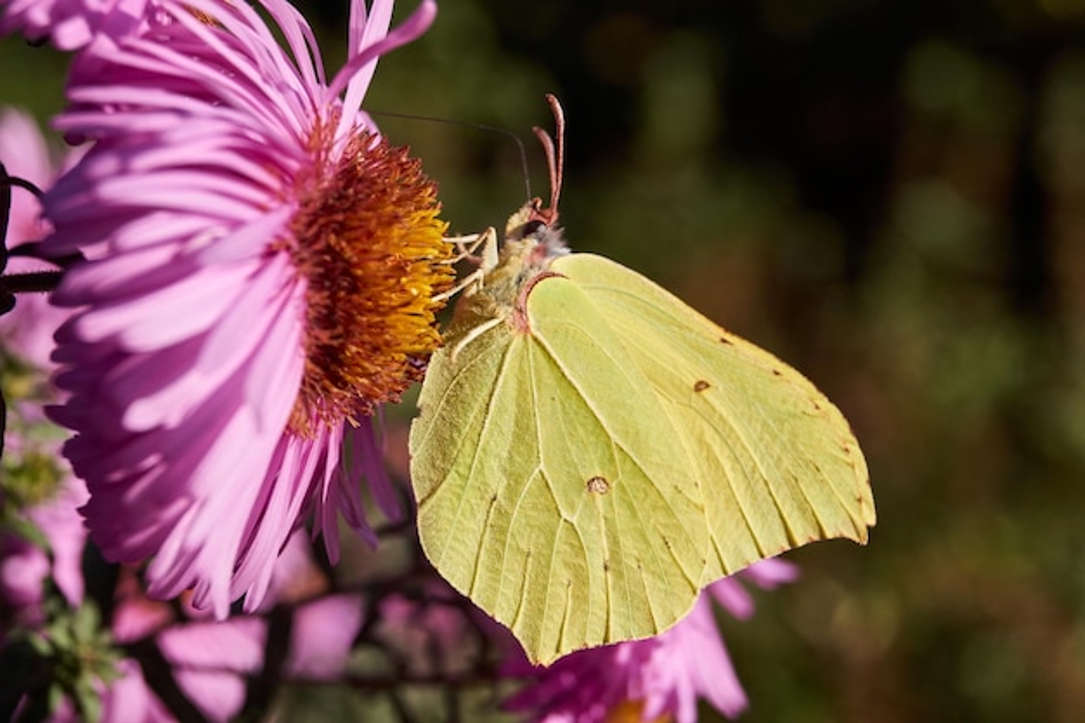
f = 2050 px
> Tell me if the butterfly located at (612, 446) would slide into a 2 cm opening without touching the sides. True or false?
False
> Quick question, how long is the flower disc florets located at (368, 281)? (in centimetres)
1.7 cm
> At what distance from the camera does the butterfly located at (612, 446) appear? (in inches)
5.6 in
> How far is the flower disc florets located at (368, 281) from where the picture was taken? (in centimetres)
12.5 cm
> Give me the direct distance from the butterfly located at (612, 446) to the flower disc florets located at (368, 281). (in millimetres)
25 mm
